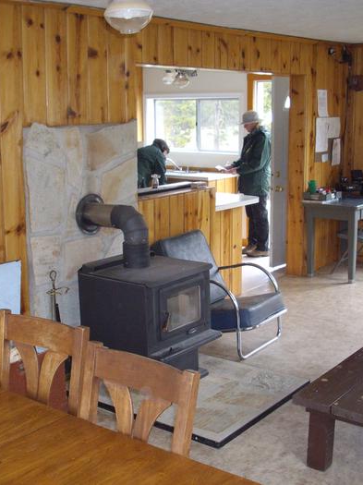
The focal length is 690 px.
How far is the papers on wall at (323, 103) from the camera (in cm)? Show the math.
Edges: (321, 89), (323, 117)
Actual span: about 26.2 cm
Apparent span = sqrt((323 - 321)^2 + (117 - 89)^2) = 28 px
Depth = focal length * actual span / apparent span = 690 * 26.2 / 28 = 645.6 cm
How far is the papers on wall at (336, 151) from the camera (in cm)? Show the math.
Edges: (336, 138), (335, 165)
Actual span: about 26.9 cm
Apparent span = sqrt((336 - 335)^2 + (165 - 138)^2) = 27 px
Depth = focal length * actual span / apparent span = 690 * 26.9 / 27 = 687.4 cm
